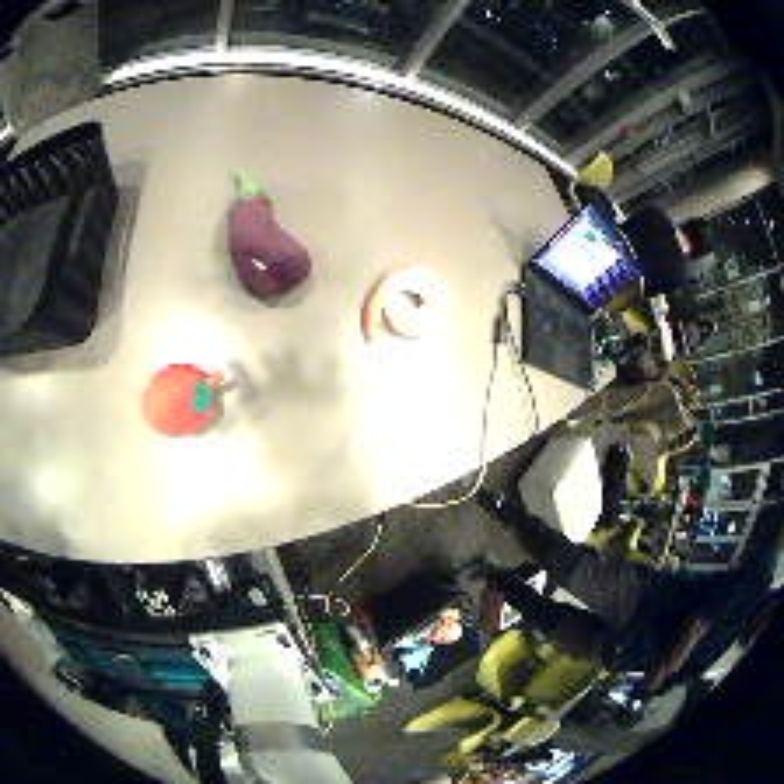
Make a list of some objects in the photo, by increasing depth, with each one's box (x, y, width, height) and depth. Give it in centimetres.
red tomato: [144, 364, 76, 74]; 23.2 cm
purple eggplant: [228, 175, 84, 126]; 27.5 cm
tape roll: [364, 266, 80, 74]; 39.4 cm
laptop: [525, 203, 119, 185]; 60.8 cm

